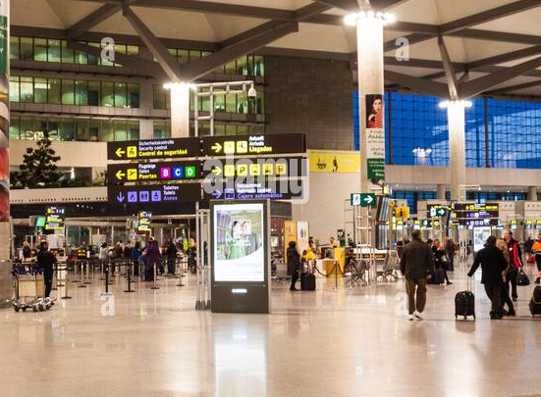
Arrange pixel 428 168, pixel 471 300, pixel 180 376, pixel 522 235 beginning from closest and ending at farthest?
pixel 180 376 → pixel 471 300 → pixel 522 235 → pixel 428 168

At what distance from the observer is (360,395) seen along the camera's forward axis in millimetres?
8850

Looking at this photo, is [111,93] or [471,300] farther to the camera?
[111,93]

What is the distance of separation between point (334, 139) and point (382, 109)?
25051 mm

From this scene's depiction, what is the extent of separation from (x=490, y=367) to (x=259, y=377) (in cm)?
286

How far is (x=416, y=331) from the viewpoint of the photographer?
15.5 metres

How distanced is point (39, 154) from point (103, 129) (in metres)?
7.83

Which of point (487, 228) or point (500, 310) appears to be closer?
point (500, 310)

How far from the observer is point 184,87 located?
177 ft

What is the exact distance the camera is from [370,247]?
1465 inches

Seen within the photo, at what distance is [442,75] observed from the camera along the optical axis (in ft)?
224

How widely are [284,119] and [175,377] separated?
177 ft

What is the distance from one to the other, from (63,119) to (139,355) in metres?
51.5

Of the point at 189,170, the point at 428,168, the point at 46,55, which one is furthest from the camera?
the point at 428,168

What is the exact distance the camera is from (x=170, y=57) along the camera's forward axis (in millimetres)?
52716

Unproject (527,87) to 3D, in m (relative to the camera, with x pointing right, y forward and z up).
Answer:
(20.92, 76.73, 9.00)

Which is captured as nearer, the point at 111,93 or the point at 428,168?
the point at 111,93

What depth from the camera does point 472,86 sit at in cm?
6357

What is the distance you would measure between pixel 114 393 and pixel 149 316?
1041 centimetres

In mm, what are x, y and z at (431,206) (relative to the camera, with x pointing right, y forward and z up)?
(9380, 54689, -473)

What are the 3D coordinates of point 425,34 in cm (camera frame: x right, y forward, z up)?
(913, 5552, 964)

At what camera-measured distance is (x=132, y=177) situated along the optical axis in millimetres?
31025

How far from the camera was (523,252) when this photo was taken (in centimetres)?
4304
